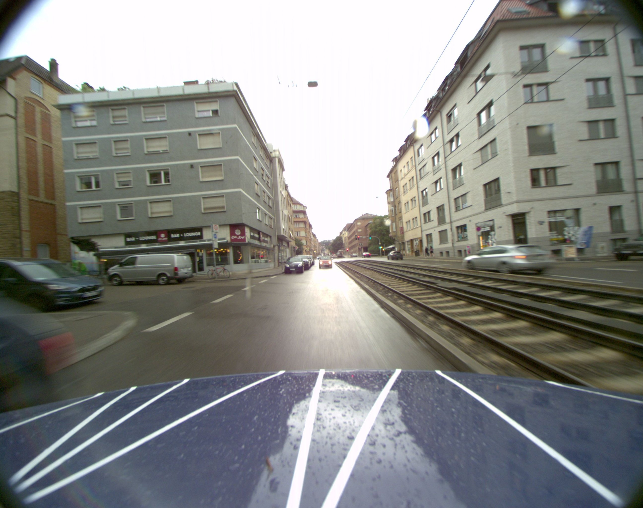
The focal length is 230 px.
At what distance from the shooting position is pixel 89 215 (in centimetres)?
1939

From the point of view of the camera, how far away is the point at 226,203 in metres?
19.2

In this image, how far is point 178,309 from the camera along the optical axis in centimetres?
759

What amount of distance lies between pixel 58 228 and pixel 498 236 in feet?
140

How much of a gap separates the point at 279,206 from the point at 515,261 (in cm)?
2751

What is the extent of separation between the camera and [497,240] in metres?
20.9

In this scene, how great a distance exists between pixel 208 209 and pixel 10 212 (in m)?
17.1

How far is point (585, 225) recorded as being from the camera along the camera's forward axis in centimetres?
1846

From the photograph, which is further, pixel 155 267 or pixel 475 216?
pixel 475 216

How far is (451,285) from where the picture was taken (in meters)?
9.69

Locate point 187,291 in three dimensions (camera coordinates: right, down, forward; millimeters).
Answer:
(-6980, 1818, 11670)

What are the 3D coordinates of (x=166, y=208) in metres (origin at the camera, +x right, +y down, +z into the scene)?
(-13.36, -4.10, 19.31)

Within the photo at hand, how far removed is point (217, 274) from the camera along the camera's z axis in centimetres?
1666

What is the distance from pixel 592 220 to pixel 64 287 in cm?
3298

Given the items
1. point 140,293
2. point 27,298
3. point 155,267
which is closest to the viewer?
point 27,298

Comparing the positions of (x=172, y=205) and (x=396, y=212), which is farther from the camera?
(x=396, y=212)

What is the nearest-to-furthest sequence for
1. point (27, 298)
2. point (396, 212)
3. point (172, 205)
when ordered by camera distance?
1. point (27, 298)
2. point (172, 205)
3. point (396, 212)

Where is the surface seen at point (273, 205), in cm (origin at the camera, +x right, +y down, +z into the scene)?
(-686, -719, 3166)

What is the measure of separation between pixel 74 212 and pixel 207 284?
15631 mm

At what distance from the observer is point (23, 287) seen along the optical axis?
7418mm

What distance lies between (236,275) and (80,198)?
15.0m

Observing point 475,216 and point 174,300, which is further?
point 475,216

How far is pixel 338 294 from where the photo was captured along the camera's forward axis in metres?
9.58
